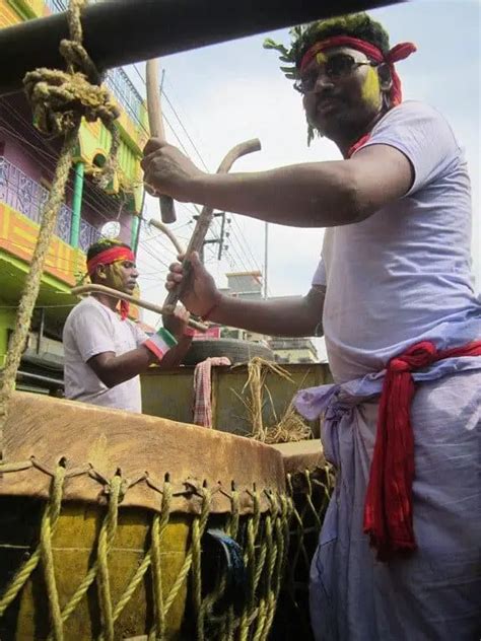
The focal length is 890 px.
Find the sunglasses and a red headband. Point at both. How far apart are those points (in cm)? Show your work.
Sunglasses: pixel (331, 71), depth ≈ 172.8 cm
Red headband: pixel (370, 54), depth ≈ 175.5 cm
Difference across the image ≈ 9.0 cm
Depth difference = 175.5 - 172.8 = 2.7 cm
Total distance = √(difference across the image² + depth difference²) = √(9.0² + 2.7²) = 9.4 cm
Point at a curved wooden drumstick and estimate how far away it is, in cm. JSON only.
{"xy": [206, 221], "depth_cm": 190.7}
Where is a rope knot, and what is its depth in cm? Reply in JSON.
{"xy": [66, 100], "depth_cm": 124.3}
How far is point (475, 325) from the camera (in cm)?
154.0
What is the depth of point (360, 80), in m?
1.719
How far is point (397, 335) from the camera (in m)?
1.554
